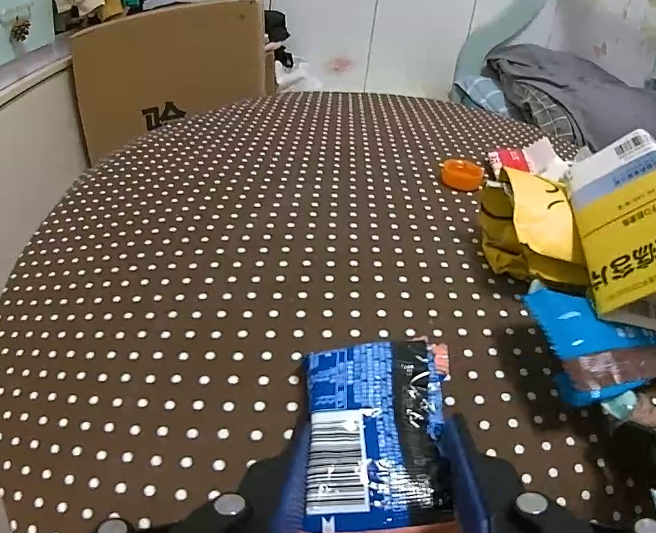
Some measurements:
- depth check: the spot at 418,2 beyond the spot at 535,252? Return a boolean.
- True
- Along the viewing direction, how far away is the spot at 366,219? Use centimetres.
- 23.8 centimeters
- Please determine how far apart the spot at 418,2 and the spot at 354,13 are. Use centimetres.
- 25.7 centimeters
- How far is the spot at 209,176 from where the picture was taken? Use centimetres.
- 28.6 centimeters
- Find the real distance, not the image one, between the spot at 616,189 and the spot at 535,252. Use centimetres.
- 5.2 centimeters
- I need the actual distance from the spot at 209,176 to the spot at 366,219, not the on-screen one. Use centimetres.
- 12.8 centimeters
